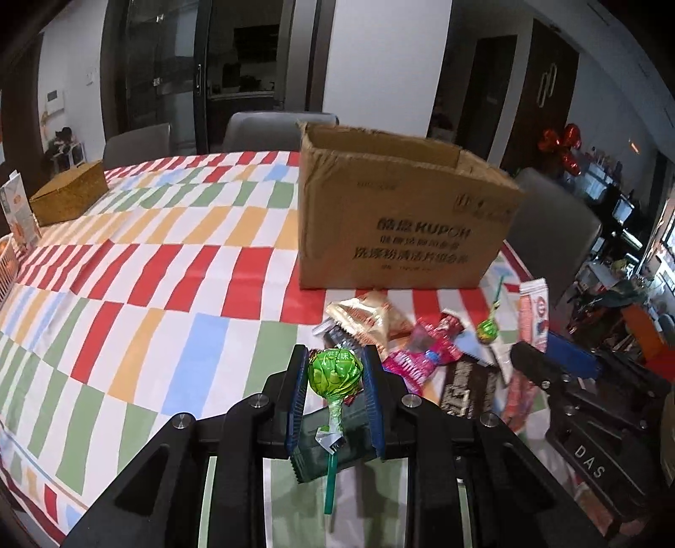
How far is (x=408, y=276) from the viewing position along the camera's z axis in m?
0.279

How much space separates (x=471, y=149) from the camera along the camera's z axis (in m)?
2.548

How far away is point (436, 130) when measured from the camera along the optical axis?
9.178 feet

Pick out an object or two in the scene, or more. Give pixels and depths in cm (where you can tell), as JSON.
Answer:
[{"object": "gold packet", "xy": [367, 316], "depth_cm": 22.1}, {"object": "green lollipop", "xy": [336, 371], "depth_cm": 11.0}, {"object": "woven brown box", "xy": [68, 196]}, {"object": "open cardboard box", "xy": [397, 211], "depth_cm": 21.7}]

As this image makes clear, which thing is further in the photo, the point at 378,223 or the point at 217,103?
the point at 217,103

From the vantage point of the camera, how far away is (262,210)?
397mm

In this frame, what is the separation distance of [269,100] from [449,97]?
2.476 metres

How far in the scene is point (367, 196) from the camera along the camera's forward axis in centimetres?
20.4

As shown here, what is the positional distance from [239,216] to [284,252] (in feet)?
0.398

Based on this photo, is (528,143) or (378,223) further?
(528,143)

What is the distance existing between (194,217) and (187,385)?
11.41 inches

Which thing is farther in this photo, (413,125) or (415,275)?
(413,125)

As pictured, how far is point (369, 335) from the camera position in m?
0.216

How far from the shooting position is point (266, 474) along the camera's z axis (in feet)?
0.486

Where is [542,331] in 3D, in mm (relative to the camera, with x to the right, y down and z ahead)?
(146, 32, 137)

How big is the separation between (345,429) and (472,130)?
3.514 metres

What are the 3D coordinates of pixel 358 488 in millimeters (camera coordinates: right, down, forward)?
(18, 148, 147)

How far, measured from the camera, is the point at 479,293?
311 millimetres
